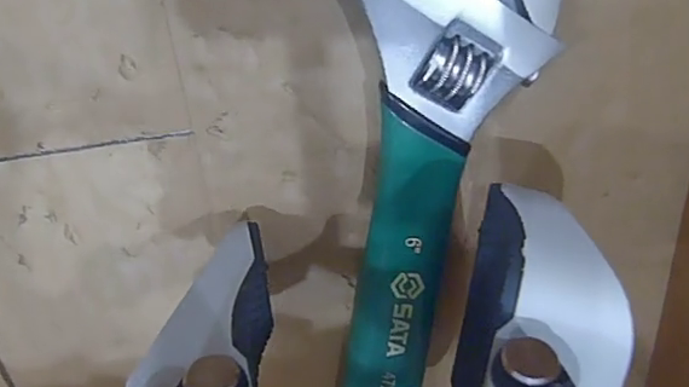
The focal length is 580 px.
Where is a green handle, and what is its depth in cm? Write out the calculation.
Position in the image: (417, 167)
Opposite edges: (357, 285), (437, 297)
Span in pixels = √((437 − 357)² + (297 − 285)²) = 81 px
Actual span ≈ 1.8 cm
Distance = focal length × actual span / span in pixels = 580 × 1.8 / 81 = 12.9 cm
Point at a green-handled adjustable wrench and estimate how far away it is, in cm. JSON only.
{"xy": [455, 44], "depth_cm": 10.7}
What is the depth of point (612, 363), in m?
0.096
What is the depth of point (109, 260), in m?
0.133
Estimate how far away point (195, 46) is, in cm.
11.2
